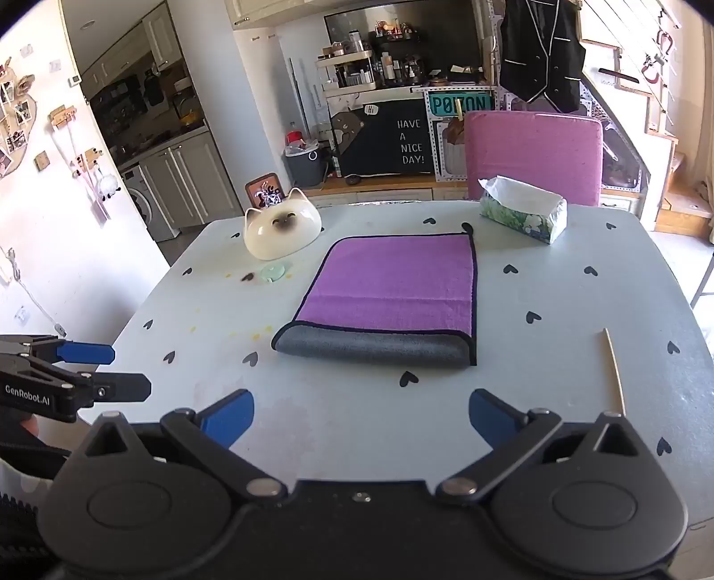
Question: Tell me the distance between the camera and the point at (x=382, y=150). Measure in inches.
Answer: 74.7

Question: From where this photo was taken, how far away is the point at (x=395, y=439)? Measure in inches.
Answer: 14.8

Question: Judge whether the point at (x=558, y=520) lies more than 0.9 inches away from the camera.
Answer: Yes.

Question: So how far away from us is the point at (x=448, y=225) in this picture? Measure in inches.
Answer: 26.4

Question: What is the distance between the point at (x=558, y=520) and the point at (x=382, y=150), measured point to point? Measure in inches.
Answer: 83.4

